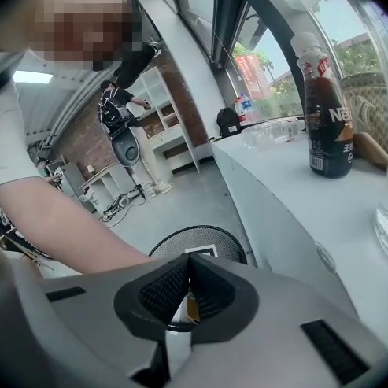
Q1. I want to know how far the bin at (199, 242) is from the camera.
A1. 30.7 cm

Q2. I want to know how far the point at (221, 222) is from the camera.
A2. 69.2 cm

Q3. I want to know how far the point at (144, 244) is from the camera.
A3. 77.6 cm

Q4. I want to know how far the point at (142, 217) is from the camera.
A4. 117.3 cm

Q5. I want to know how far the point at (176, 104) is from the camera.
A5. 183.9 cm

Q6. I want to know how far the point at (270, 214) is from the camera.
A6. 14.2 cm

